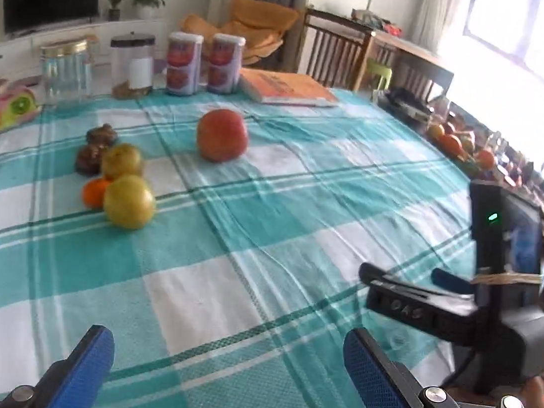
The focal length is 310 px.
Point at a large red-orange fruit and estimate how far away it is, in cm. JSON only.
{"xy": [220, 129], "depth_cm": 35.3}
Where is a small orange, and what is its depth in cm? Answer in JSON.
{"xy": [93, 192], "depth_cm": 29.1}
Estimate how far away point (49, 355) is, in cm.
19.2
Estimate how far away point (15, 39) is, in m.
1.663
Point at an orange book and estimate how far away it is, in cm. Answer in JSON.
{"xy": [279, 88], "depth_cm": 58.3}
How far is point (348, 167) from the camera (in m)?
0.439
